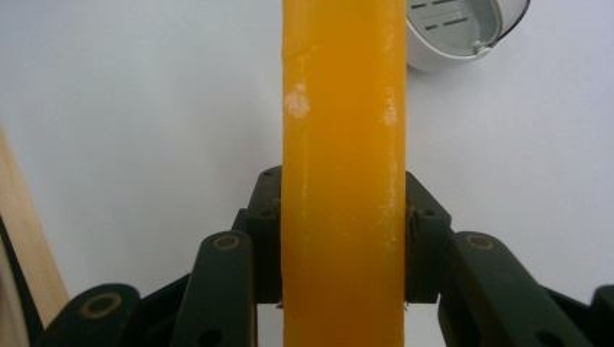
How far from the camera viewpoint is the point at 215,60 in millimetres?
227

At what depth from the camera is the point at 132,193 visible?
21.2 cm

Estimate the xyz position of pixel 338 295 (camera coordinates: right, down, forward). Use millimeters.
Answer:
(7, 29, 74)

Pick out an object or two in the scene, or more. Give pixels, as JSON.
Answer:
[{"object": "orange block", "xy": [345, 166]}]

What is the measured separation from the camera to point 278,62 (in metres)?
0.230

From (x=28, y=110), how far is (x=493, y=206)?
334 millimetres

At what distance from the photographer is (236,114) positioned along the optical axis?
223mm

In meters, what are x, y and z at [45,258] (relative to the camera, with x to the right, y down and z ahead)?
(-0.169, 0.055, 0.203)

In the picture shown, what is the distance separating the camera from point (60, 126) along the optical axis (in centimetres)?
21.3

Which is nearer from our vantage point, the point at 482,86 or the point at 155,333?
the point at 155,333

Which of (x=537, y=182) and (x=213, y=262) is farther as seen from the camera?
(x=537, y=182)

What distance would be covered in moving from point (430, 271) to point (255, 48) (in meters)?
0.204

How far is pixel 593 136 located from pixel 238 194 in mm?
276

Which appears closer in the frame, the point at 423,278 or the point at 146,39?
the point at 423,278

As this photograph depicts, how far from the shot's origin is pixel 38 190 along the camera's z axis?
0.207 meters

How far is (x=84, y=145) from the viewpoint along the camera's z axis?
213 mm

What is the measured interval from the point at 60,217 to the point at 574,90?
1.279 feet

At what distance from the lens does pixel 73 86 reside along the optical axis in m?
0.217
